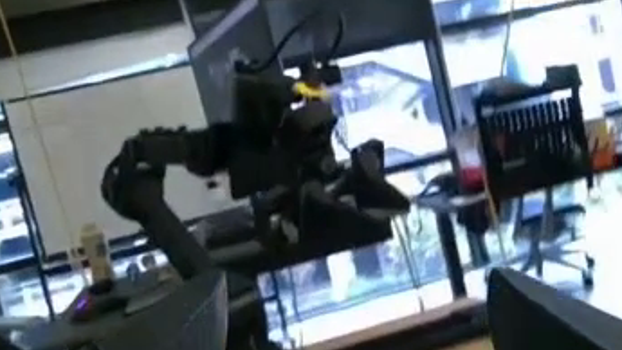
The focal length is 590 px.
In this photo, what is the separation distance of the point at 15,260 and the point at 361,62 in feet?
8.034

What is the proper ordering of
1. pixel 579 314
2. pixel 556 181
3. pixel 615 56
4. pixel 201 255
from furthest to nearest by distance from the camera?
1. pixel 615 56
2. pixel 556 181
3. pixel 201 255
4. pixel 579 314

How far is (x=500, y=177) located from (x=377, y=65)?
61.63 inches

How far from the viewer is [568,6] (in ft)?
13.788

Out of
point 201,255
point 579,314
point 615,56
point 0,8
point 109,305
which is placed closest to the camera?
point 579,314

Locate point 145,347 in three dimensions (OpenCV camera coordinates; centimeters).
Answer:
(-2.0, 2.1, 7.1)

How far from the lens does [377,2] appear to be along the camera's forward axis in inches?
151.66

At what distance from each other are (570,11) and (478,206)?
236.0cm

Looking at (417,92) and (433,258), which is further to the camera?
(417,92)

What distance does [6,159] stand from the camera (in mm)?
3358

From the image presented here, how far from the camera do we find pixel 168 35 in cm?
351.9

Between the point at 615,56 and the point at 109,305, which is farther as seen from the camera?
the point at 615,56

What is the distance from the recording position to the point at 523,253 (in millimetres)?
3721

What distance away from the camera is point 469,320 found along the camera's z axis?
0.837m

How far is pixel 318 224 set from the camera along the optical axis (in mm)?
547

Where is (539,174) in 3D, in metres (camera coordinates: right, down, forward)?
(1.001, -0.002, 2.556)

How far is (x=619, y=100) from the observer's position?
14.088 feet

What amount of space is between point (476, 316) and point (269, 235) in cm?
43.7

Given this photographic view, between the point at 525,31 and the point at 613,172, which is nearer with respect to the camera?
the point at 613,172

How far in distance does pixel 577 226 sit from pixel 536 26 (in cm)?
143.7

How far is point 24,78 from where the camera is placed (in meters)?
3.362

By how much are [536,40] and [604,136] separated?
5.547 feet

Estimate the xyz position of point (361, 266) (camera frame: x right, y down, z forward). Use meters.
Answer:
(0.303, 0.546, 3.488)
